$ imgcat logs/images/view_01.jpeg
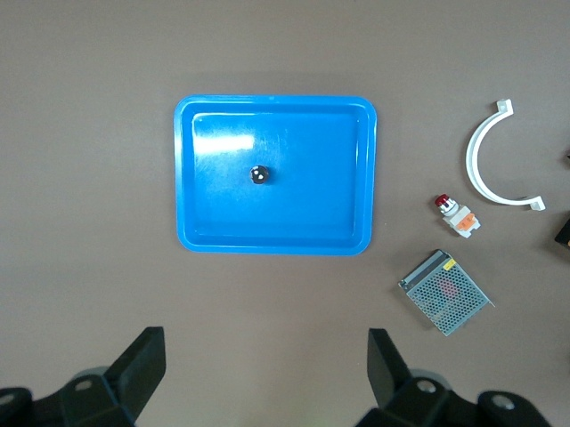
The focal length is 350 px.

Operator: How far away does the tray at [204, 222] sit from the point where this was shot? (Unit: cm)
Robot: The depth is 62.2 centimeters.
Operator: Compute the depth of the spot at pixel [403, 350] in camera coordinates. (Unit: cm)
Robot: The depth is 65.0 centimeters.
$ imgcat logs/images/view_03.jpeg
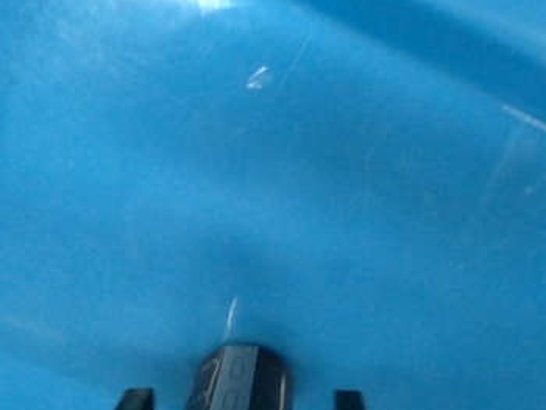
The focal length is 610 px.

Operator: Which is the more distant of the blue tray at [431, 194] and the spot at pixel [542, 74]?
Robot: Farther: the blue tray at [431, 194]
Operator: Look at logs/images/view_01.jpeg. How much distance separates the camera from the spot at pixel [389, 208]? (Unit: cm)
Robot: 61.3 centimeters or so.
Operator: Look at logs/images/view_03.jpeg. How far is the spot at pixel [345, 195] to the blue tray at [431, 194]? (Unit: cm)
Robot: Straight line: 2.3 centimeters.
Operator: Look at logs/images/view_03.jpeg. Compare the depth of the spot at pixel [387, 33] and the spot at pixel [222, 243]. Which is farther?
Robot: The spot at pixel [222, 243] sits farther back.
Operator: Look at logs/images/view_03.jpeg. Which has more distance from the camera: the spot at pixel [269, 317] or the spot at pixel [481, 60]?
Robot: Probably the spot at pixel [269, 317].
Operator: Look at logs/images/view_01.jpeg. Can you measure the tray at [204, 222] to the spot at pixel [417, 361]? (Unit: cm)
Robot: Straight line: 47.8 centimeters.
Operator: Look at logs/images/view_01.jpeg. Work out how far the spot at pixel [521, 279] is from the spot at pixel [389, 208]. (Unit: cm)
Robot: The distance is about 27.9 centimeters.
